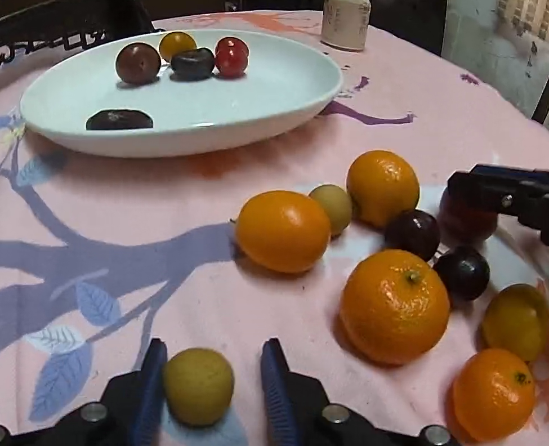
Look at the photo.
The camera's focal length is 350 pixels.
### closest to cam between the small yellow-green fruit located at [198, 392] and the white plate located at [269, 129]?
small yellow-green fruit

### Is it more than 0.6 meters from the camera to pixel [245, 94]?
No

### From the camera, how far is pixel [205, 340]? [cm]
12.5

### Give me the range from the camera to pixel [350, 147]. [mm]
240

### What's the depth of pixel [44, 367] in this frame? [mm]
104

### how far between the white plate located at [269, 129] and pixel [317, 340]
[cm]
11.6

